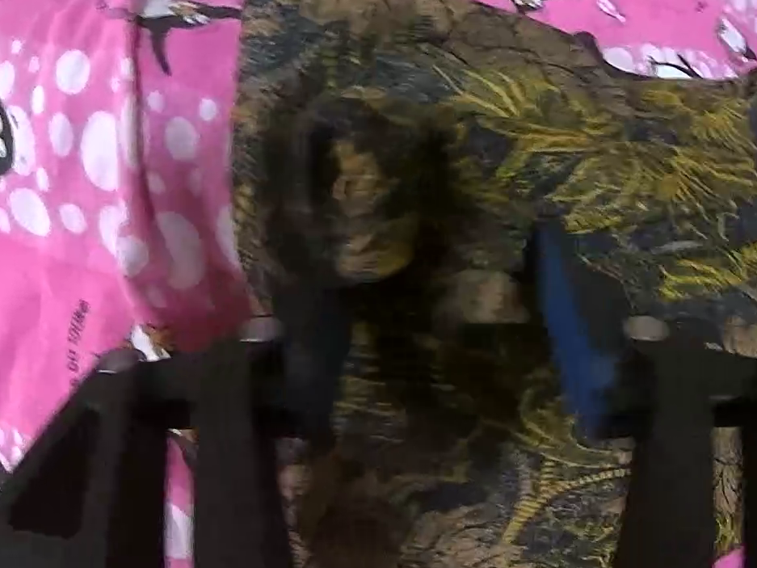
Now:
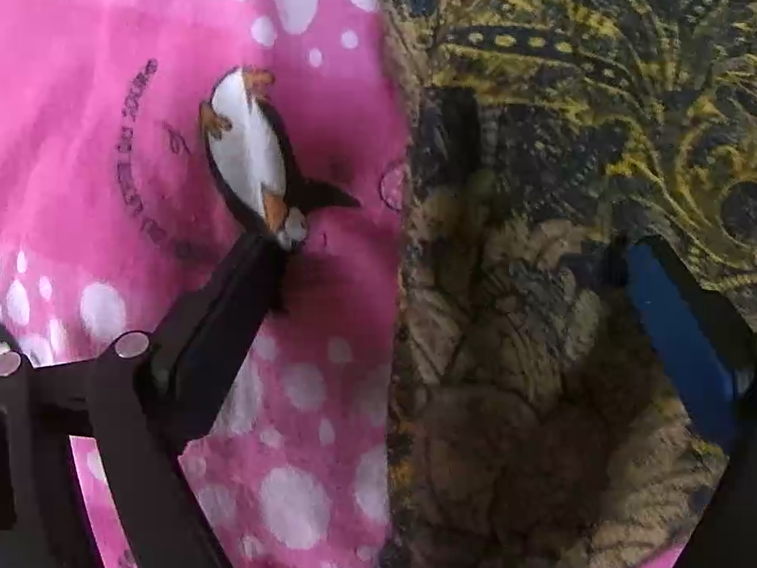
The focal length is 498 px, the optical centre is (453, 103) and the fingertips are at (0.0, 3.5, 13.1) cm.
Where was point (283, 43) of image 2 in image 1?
[176, 300]
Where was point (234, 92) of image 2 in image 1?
[145, 339]
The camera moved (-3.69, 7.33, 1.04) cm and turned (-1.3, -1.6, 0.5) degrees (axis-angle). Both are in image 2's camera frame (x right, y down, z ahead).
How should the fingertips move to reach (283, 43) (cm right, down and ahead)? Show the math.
Match in image 1: (176, 300)
Lens distortion: too large to triangulate
Depth by eye: about 11.7 cm
Right of the camera: about -4.2 cm
Down from the camera: about -1.5 cm
Offset = (right, down, depth) - fingertips = (-4.2, -1.5, 11.7) - (0.0, 3.5, 13.1) = (-4.2, -5.0, -1.4) cm
Is that point where the fingertips would close? no
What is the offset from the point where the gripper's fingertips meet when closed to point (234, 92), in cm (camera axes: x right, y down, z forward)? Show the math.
Match in image 1: (145, 339)
Lens distortion: too large to triangulate
Depth by eye: about 11.1 cm
Right of the camera: about -5.2 cm
Down from the camera: about -0.3 cm
Offset = (right, down, depth) - fingertips = (-5.2, -0.3, 11.1) - (0.0, 3.5, 13.1) = (-5.2, -3.8, -2.0) cm
Is that point where the fingertips would close? no
